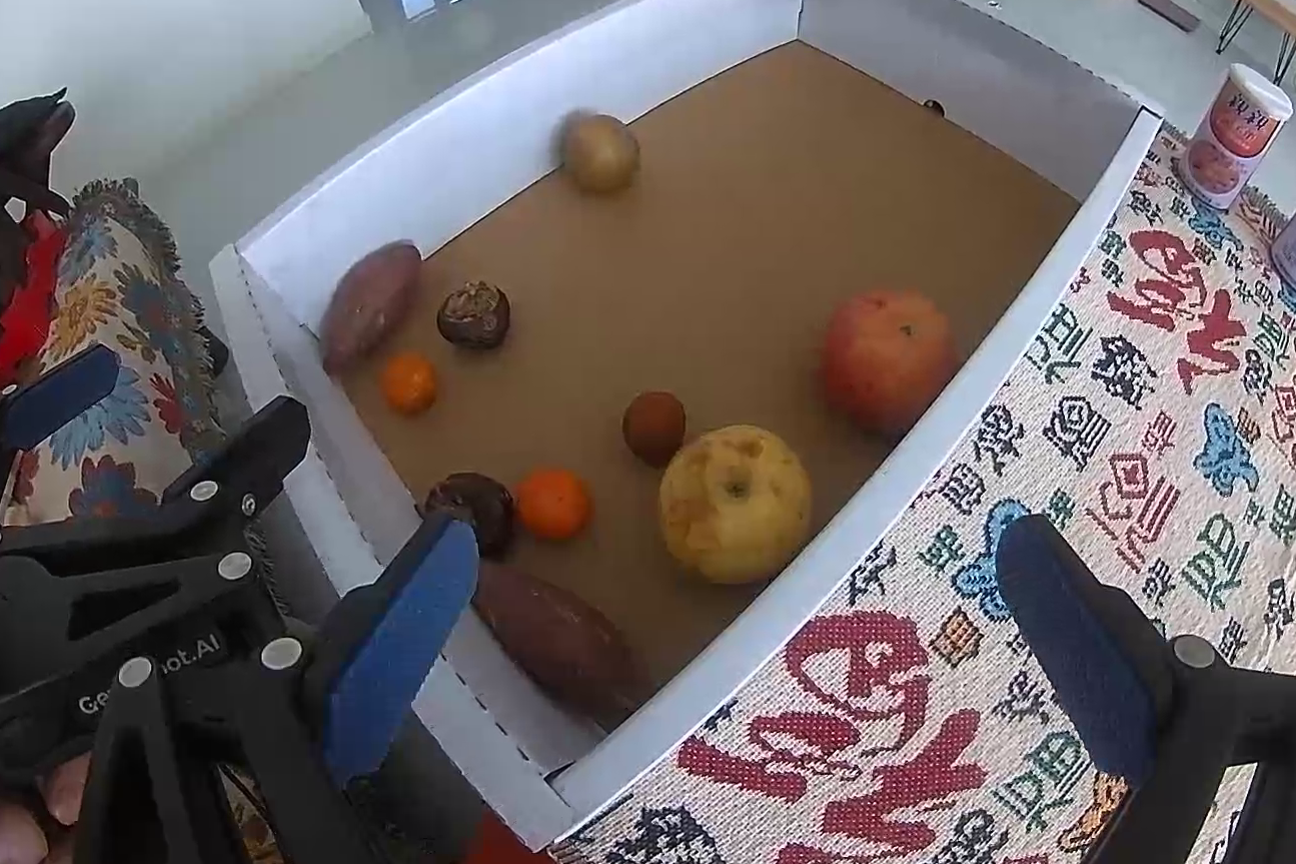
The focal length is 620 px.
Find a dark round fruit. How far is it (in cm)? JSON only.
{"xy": [474, 505], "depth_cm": 24.7}
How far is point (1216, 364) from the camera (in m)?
0.32
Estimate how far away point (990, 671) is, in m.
0.23
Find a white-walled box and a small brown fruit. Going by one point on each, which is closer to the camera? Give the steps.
White-walled box: pixel (936, 425), depth: about 19.4 cm
Small brown fruit: pixel (655, 424), depth: about 27.0 cm
Comparison: 19.4 < 27.0
Closer to the camera: white-walled box
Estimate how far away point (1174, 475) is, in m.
0.28
